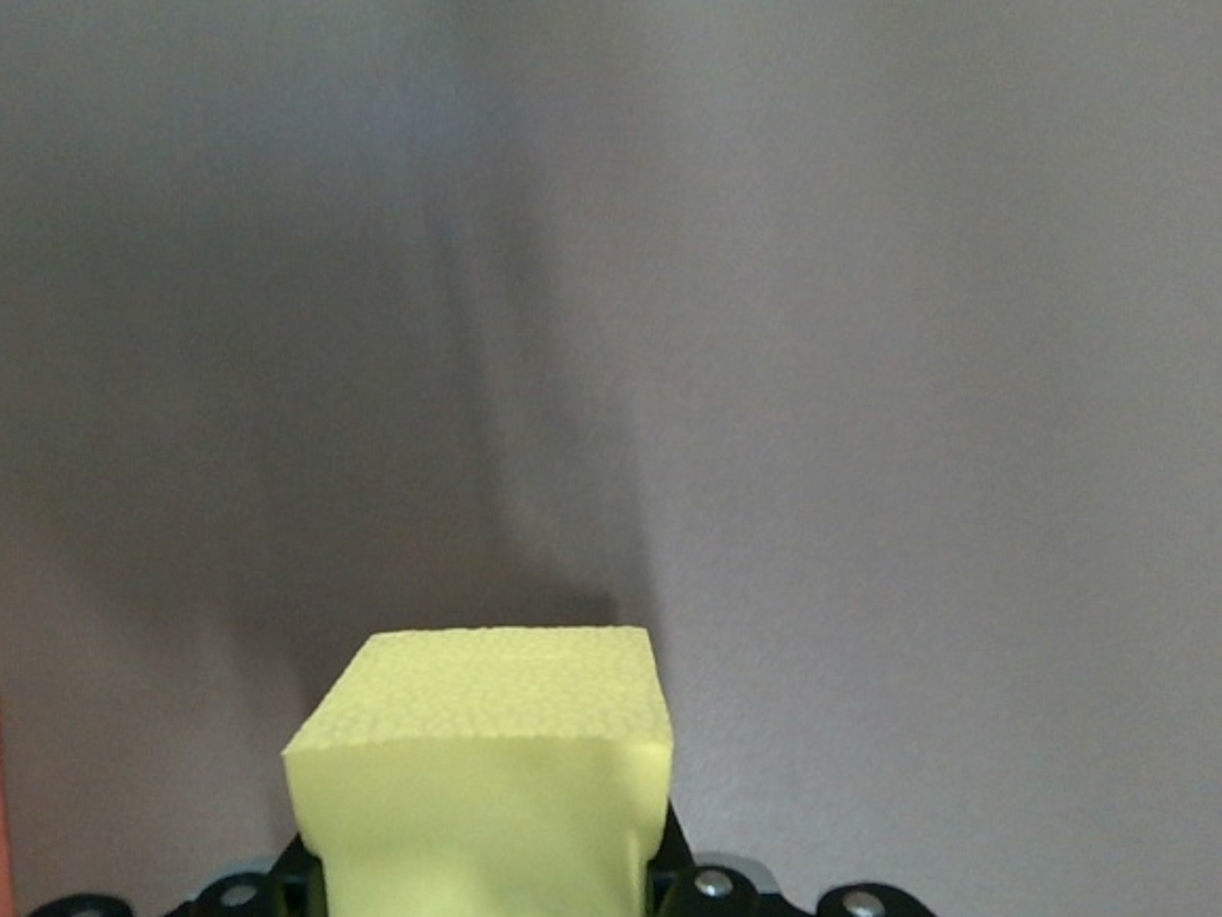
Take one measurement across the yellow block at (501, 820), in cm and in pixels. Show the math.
Actual size ≈ 5.5 cm
Opposite edges: (298, 820), (662, 820)
Size in pixels = 662 - 298 = 364 px
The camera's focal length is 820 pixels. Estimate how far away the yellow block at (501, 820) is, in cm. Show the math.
Depth = focal length * actual size / size in pixels = 820 * 5.5 / 364 = 12.4 cm
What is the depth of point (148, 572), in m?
0.186
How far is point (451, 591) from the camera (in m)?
0.188
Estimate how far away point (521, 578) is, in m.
0.189
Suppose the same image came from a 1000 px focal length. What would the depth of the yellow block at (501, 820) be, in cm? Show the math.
Depth = focal length * actual size / size in pixels = 1000 * 5.5 / 364 = 15.1 cm
